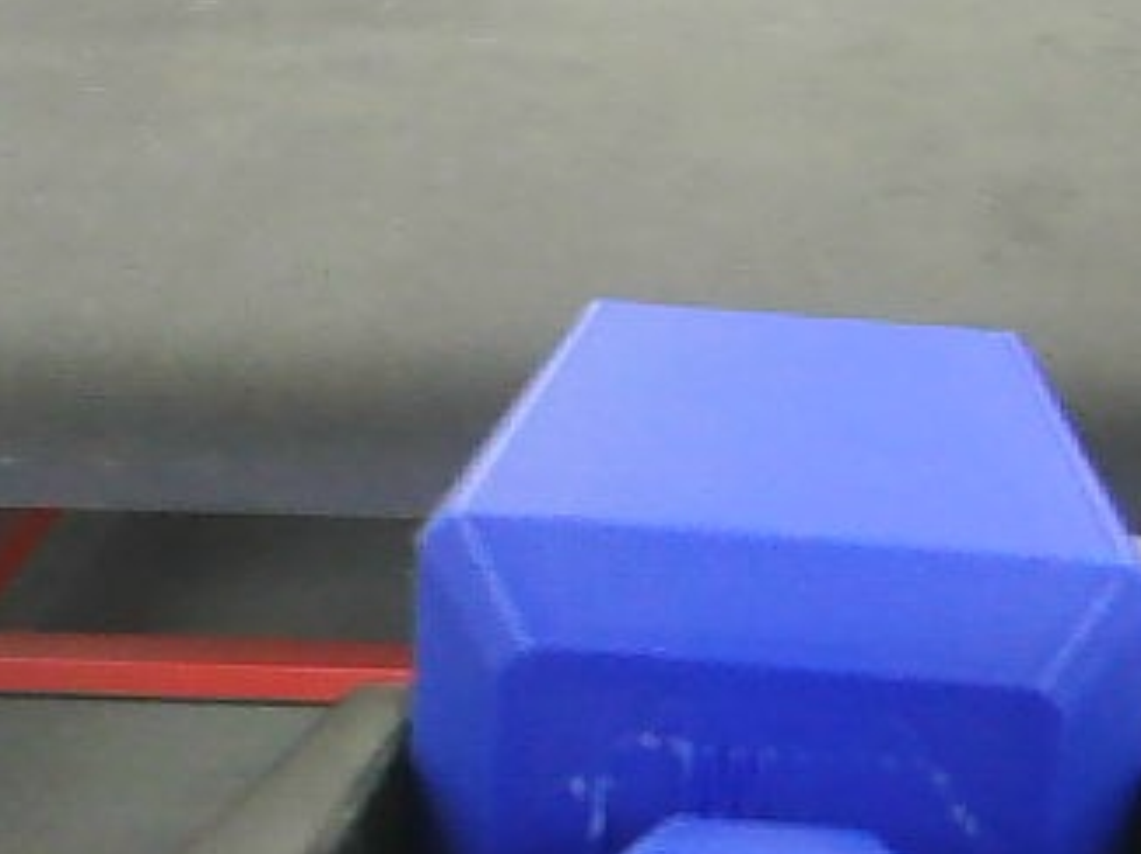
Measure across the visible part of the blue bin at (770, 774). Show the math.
Real size ≈ 4.2 cm
Edges: (410, 748), (1133, 801)
Apparent size = √((1133 - 410)² + (801 - 748)²) = 725 px
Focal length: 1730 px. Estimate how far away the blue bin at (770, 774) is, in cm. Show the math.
Depth = focal length · real size / apparent size = 1730 · 4.2 / 725 = 10.0 cm
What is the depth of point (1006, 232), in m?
0.80
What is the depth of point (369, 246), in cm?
79.6
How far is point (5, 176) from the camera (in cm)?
87.3
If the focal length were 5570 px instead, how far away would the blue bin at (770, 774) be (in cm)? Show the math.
Depth = focal length · real size / apparent size = 5570 · 4.2 / 725 = 32.3 cm
